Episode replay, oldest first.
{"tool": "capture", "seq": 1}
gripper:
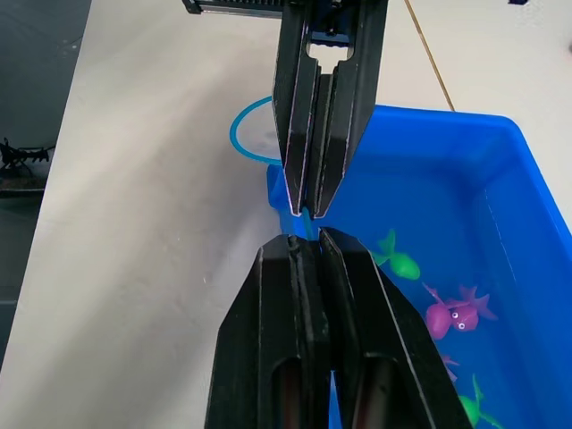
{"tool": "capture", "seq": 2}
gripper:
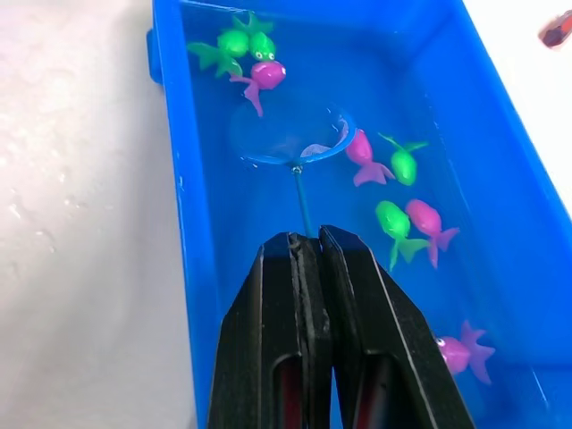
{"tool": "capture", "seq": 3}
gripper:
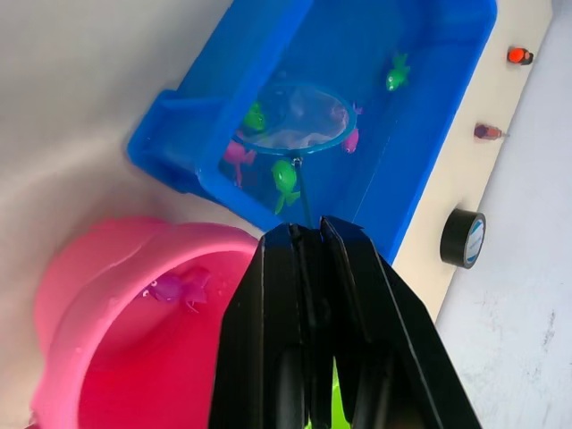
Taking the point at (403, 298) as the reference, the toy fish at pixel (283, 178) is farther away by 16.5cm.
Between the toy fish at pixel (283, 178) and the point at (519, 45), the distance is 59.5cm.
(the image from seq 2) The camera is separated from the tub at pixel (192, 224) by 12.6cm.
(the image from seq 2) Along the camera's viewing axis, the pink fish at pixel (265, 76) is 19.8cm out.
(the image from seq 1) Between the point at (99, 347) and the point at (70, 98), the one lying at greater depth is the point at (70, 98).
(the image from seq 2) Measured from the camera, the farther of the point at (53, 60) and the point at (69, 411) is the point at (53, 60).
